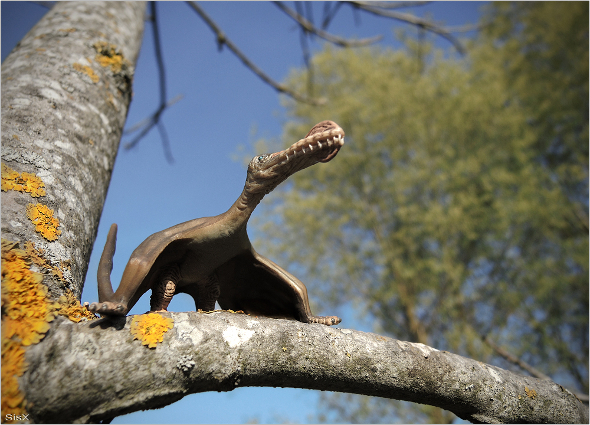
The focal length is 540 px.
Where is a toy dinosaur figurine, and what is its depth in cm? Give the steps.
Location: (222, 250)
Edges: (101, 314), (342, 144)
Apparent size = √((342 − 101)² + (314 − 144)²) = 295 px
Physical size ≈ 14.5 cm
Distance = focal length × physical size / apparent size = 540 × 14.5 / 295 = 26.5 cm
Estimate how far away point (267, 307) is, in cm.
29.0
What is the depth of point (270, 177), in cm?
26.1
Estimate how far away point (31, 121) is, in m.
0.285
